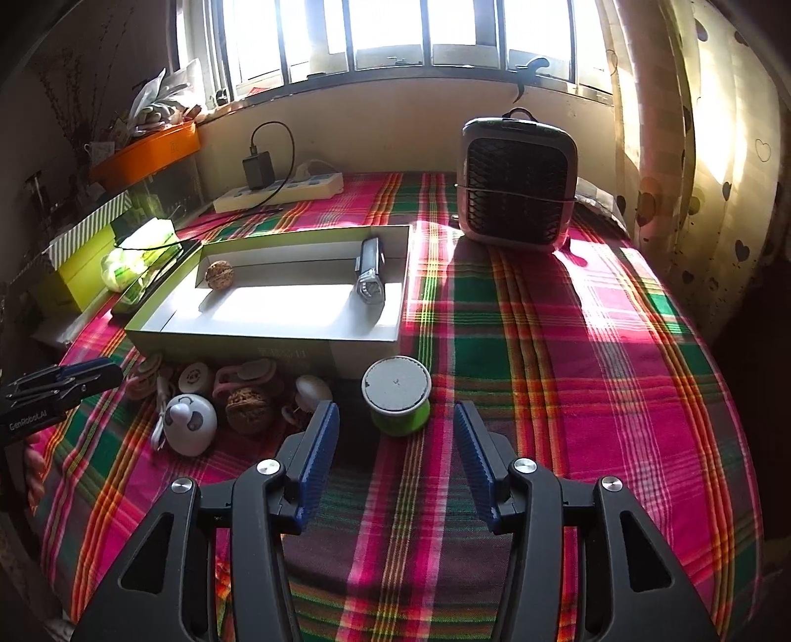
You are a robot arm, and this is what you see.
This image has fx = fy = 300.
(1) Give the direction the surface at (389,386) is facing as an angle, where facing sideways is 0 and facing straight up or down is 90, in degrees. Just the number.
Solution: 86
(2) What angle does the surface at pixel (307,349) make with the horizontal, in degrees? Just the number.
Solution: 86
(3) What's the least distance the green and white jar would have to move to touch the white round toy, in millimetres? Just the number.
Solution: 93
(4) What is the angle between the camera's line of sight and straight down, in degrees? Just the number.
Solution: 48
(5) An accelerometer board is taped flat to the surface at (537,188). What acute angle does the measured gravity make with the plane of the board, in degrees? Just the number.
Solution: 8
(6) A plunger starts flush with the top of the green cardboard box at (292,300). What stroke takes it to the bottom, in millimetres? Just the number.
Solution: 35
